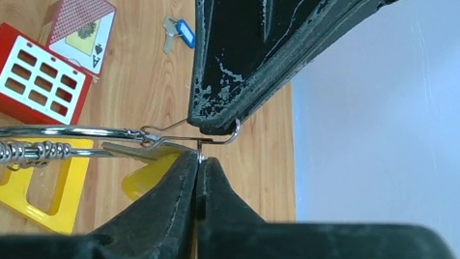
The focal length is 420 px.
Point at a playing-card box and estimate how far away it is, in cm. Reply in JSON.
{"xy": [75, 32], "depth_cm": 41.8}
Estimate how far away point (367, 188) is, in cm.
69.6
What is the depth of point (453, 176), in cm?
62.1
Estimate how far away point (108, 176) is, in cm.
45.0
